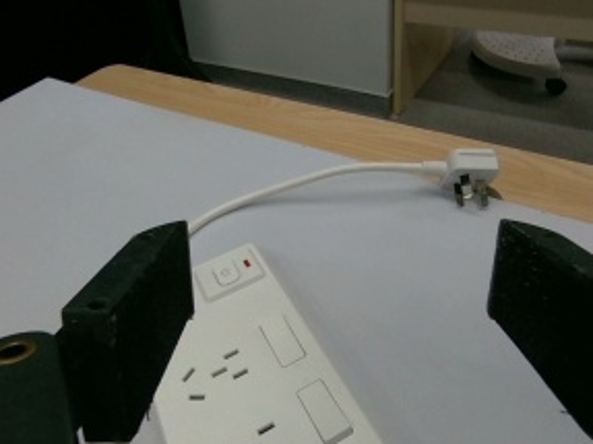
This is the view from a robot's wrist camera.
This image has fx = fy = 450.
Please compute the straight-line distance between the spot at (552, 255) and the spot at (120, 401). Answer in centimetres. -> 7.8 centimetres.
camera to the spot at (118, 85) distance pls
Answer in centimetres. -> 59.5 centimetres.
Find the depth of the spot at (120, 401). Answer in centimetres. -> 6.9 centimetres.
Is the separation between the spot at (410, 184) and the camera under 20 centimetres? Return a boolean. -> False
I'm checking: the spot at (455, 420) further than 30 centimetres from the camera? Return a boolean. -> False
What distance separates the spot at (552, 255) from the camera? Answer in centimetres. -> 8.1 centimetres.
